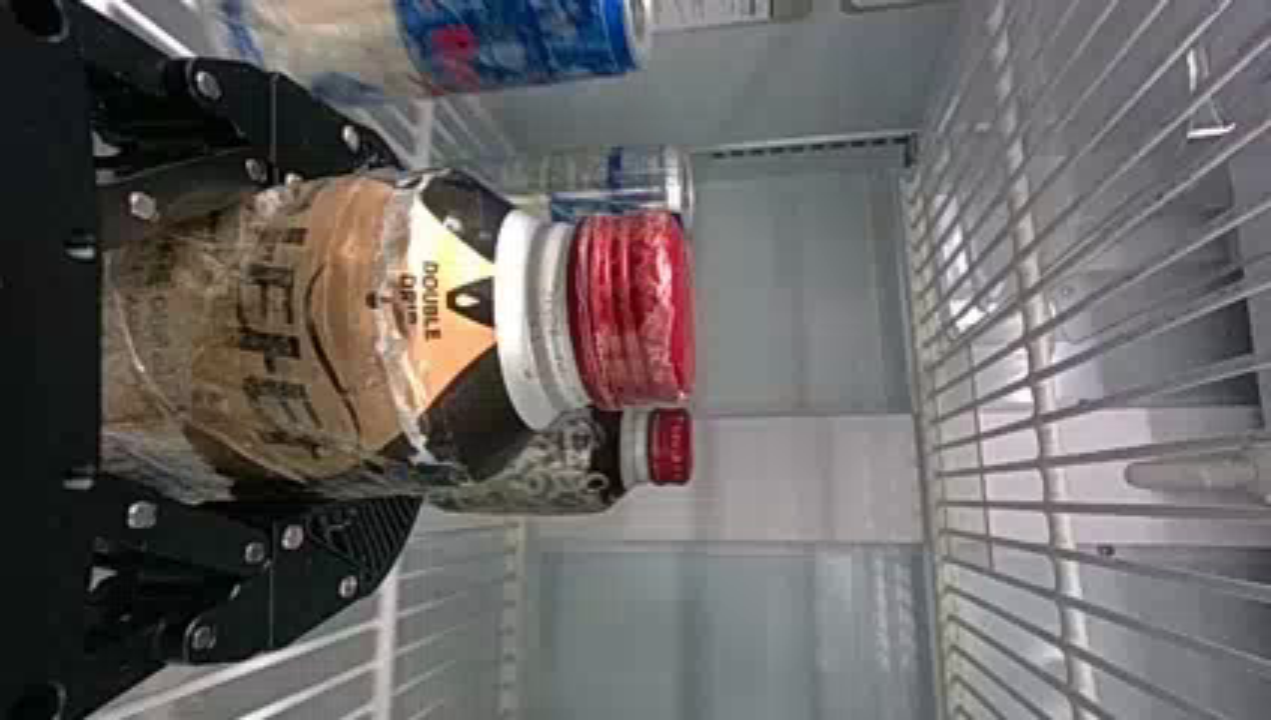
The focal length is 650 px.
What is the longest measurement of the cap at (634,331)? Measure in cm. Number only.
3.5
At what distance from the camera does the cap at (634,331) appear? Measure in cm. Number only.
11.5
Jaw opening for the cap at (634,331)? Measure in cm. Number only.
2.3
From this vantage point, how far off is the bottle at (364,325)? Measure in cm. Number only.
11.2
